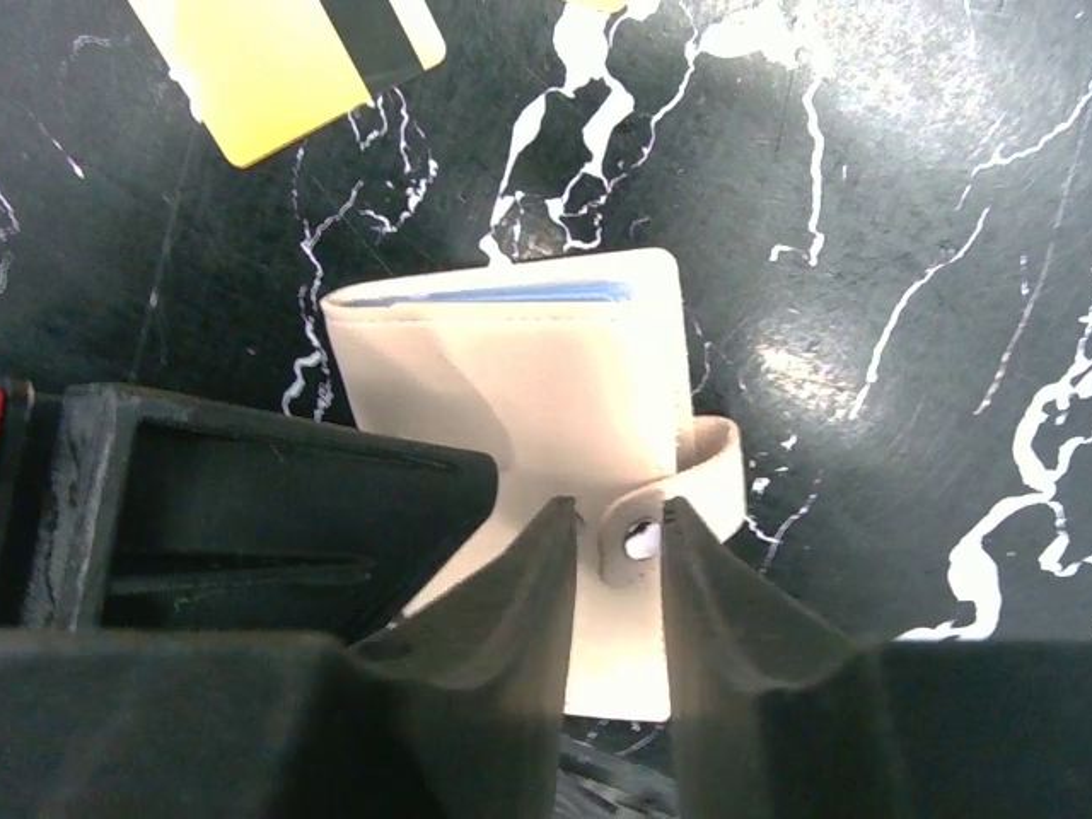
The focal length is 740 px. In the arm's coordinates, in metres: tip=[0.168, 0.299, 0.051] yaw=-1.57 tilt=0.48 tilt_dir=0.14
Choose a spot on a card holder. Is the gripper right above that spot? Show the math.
Card holder: pixel (541, 383)
Where the gripper would land: (620, 486)
Gap right in the picture ≈ -0.016 m
Gap up in the picture ≈ 0.023 m
Picture right, in the arm's axes = (cos(yaw), sin(yaw)) = (cos(-1.57), sin(-1.57)) = (0.001, -1.000)
Picture up, in the arm's axes = (-sin(yaw), cos(yaw)) = (1.000, 0.001)
Move = gap right · picture right + gap up · picture up = -0.016 · (0.001, -1.000) + 0.023 · (1.000, 0.001) = (0.023, 0.016) m
New position = tip + move = (0.168, 0.299) + (0.023, 0.016) = (0.191, 0.315) m
Length of the move = √(0.023² + 0.016²) = 0.028 m
Lined up (within 0.02 m)? 0.028 ≥ 0.02, so no
